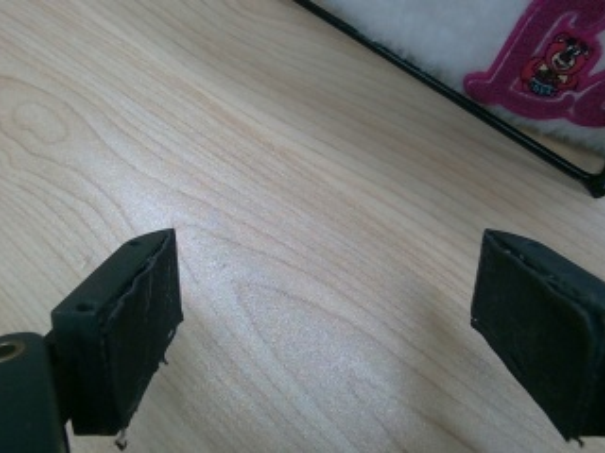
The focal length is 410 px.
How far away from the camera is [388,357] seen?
0.113 metres

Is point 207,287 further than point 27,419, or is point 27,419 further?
point 207,287

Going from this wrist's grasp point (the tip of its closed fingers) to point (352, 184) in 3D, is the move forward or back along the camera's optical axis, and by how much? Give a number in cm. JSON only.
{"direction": "forward", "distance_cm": 2.6}

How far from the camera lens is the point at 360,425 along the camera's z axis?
4.15 inches

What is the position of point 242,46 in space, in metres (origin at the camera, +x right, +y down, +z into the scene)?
(-0.024, -0.073, 0.166)

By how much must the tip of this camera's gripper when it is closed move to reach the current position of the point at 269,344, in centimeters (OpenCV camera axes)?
(-1.5, 2.4, 0.1)

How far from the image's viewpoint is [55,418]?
0.159 feet

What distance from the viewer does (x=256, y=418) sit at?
0.105m

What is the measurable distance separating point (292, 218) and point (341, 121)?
1.72 inches

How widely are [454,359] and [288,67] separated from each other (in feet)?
0.394

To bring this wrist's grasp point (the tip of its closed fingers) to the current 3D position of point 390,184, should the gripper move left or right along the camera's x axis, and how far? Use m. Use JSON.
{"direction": "right", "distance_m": 0.024}

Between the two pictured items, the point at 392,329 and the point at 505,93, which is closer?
the point at 392,329

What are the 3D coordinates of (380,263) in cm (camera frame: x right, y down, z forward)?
(2.4, 1.1, 12.6)

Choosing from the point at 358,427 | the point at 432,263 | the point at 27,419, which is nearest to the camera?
the point at 27,419

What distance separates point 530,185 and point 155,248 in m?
0.124

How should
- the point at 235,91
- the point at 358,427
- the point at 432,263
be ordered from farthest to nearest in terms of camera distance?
the point at 235,91, the point at 432,263, the point at 358,427

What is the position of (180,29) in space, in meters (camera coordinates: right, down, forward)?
(-0.051, -0.082, 0.168)

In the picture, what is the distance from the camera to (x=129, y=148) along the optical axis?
5.52 inches

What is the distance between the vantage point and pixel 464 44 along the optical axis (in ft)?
0.457

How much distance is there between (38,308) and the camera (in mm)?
114

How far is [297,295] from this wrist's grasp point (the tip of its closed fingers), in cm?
1.6

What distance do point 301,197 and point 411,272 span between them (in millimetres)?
42

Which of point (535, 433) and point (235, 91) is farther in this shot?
point (235, 91)

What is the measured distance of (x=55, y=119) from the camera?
14.4 cm

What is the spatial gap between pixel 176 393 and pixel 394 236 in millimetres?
78

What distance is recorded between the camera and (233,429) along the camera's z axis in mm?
103

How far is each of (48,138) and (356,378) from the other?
129 millimetres
